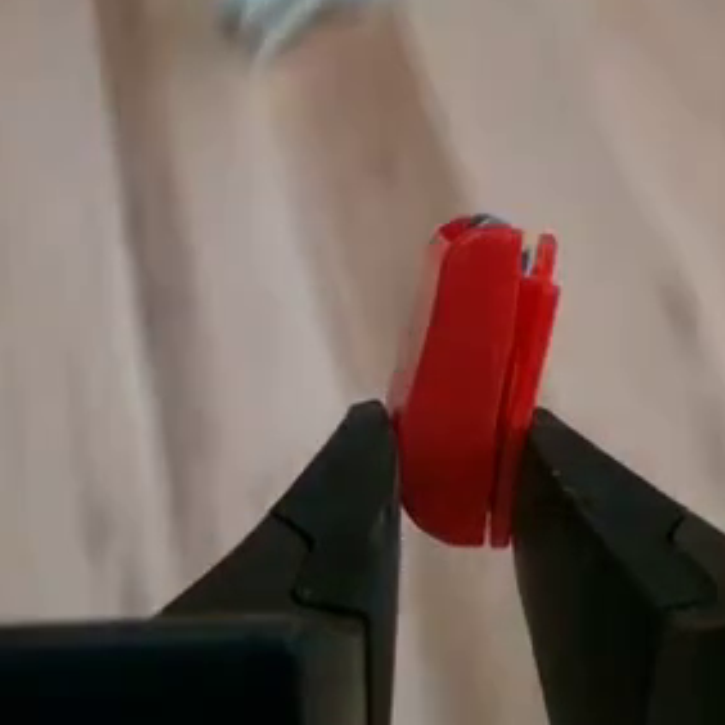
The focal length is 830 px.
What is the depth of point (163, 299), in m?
0.21
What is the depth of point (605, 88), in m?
0.23
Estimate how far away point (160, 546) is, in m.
0.18
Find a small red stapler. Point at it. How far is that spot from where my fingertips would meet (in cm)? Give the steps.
Where the fingertips would meet: pixel (466, 438), depth ≈ 10.9 cm
Small red stapler: pixel (474, 358), depth ≈ 9.7 cm
Forward = object depth - fingertip depth = 9.7 - 10.9 = -1.2 cm
Right of the fingertips ≈ 0.0 cm
Down from the fingertips ≈ -1.1 cm
Straight-line distance = √(forward² + right² + down²) = √((-1.2)² + 0.0² + (-1.1)²) = 1.6 cm
